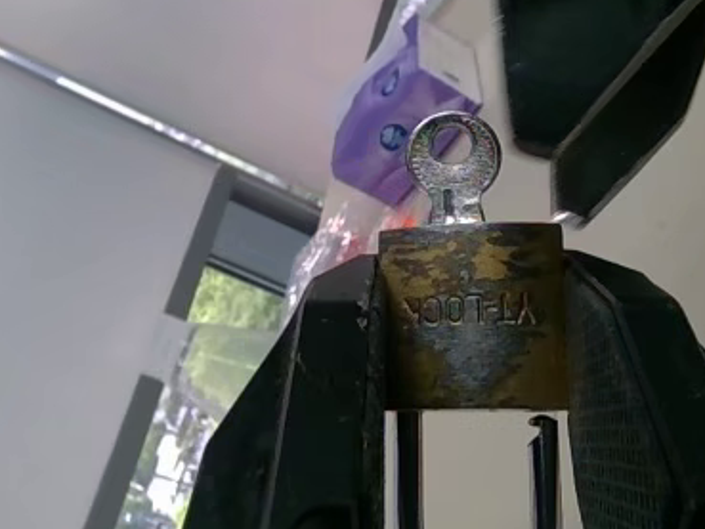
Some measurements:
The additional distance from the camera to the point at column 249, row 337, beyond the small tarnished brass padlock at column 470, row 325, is 19.6 in.
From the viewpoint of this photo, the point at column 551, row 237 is 3.6 in away.
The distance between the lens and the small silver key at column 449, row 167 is 4.0 in.
